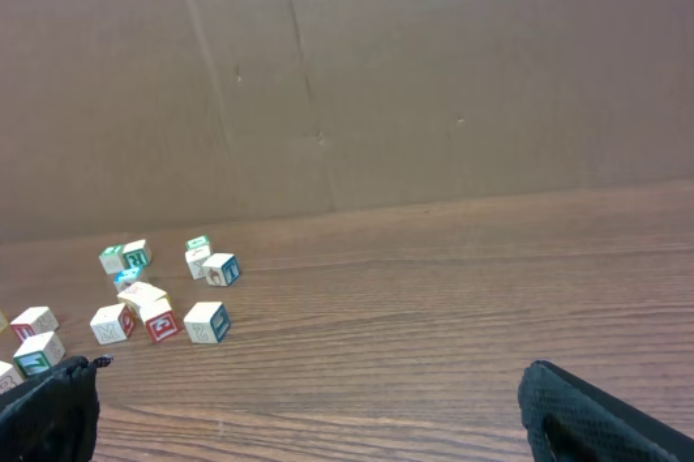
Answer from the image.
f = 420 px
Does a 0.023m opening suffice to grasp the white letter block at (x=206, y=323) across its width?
No
